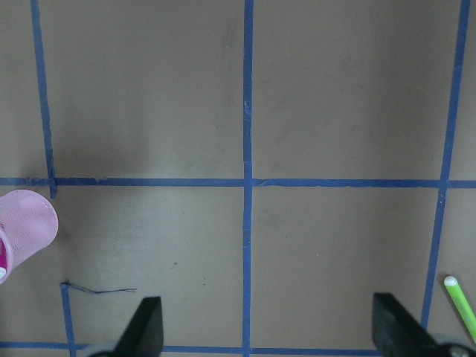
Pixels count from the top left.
Q: how far are the fingertips from the green marker pen?
Answer: 15.0 inches
